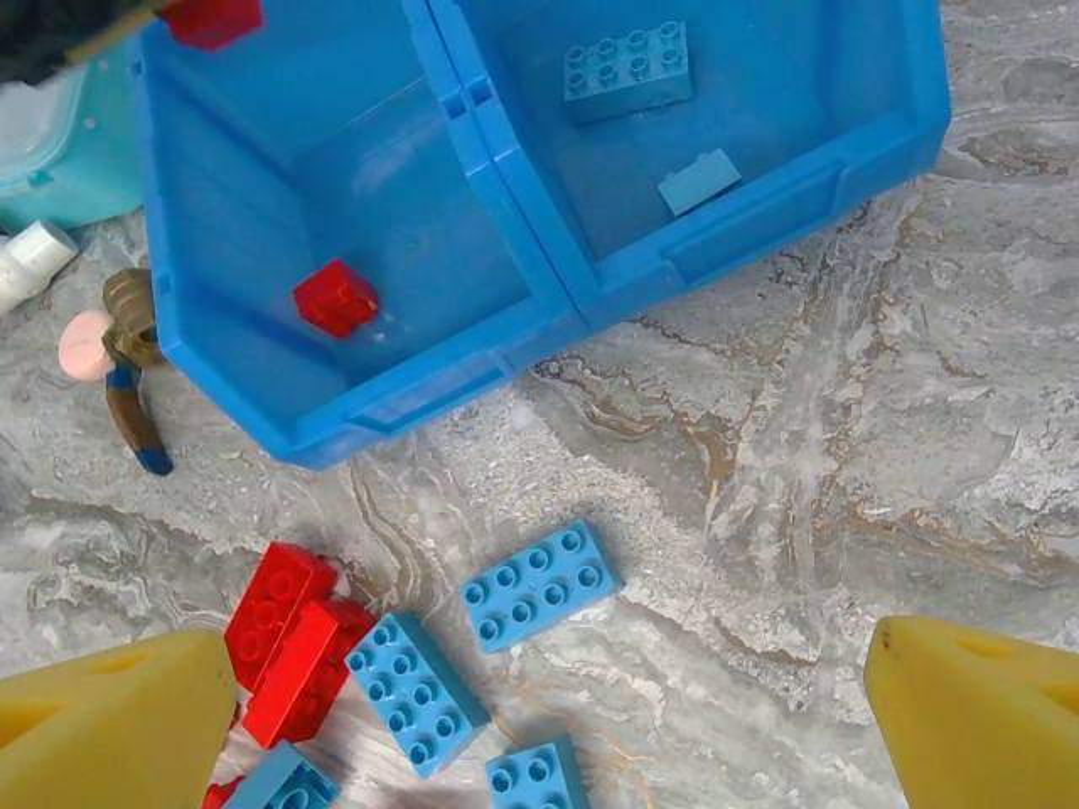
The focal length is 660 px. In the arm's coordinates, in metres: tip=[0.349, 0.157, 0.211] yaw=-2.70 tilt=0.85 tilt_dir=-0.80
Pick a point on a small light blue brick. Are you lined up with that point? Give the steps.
Small light blue brick: at (563, 573)
Where the gripper would land if it went straight down: (718, 646)
Gap right in the image ≈ -0.057 m
Gap up in the image ≈ 0.029 m
Image right, in the arm's axes = (cos(yaw), sin(yaw)) = (cos(-2.70), sin(-2.70)) = (-0.904, -0.427)
Image up, in the arm's axes = (-sin(yaw), cos(yaw)) = (0.427, -0.904)
Move = gap right · image right + gap up · image up = -0.057 · (-0.904, -0.427) + 0.029 · (0.427, -0.904) = (0.064, -0.002) m
Goal = tip + move = (0.349, 0.157) + (0.064, -0.002) = (0.413, 0.155) m
Distance to move = √(0.064² + (-0.002)²) = 0.064 m
Lined up (within 0.02 m)? 0.064 ≥ 0.02, so no
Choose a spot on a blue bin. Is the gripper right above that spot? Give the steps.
Blue bin: at (300, 147)
Where the gripper would land if it went straight down: (718, 646)
Gap right in the image ≈ -0.225 m
Gap up in the image ≈ 0.302 m
Image right, in the arm's axes = (cos(yaw), sin(yaw)) = (cos(-2.70), sin(-2.70)) = (-0.904, -0.427)
Image up, in the arm's axes = (-sin(yaw), cos(yaw)) = (0.427, -0.904)
Move = gap right · image right + gap up · image up = -0.225 · (-0.904, -0.427) + 0.302 · (0.427, -0.904) = (0.332, -0.177) m
Goal = tip + move = (0.349, 0.157) + (0.332, -0.177) = (0.681, -0.020) m
Distance to move = √(0.332² + (-0.177)²) = 0.376 m
Lined up (within 0.02 m)? 0.376 ≥ 0.02, so no
